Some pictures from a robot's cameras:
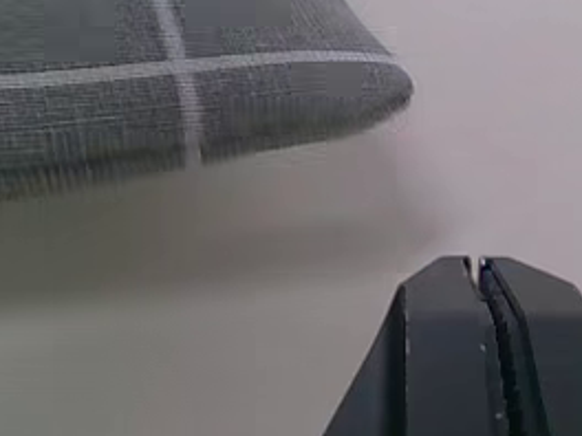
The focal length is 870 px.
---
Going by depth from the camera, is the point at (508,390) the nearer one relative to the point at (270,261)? Yep
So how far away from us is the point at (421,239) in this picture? ~14.3 cm
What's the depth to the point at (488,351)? ~7.3 cm
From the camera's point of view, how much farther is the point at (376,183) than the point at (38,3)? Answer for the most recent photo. ~2.1 cm
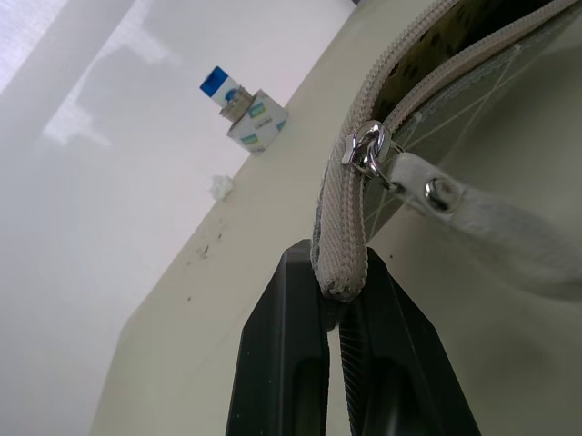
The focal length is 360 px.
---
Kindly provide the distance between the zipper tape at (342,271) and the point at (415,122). ~4.3 cm
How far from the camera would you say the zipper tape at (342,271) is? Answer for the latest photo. ~6.5 cm
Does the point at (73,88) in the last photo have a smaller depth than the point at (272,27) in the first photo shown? Nope
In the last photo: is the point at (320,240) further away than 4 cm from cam Yep
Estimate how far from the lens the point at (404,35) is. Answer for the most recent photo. ~8.2 cm
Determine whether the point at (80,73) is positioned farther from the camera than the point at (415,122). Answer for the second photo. Yep
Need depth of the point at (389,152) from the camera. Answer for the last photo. ~7.6 cm
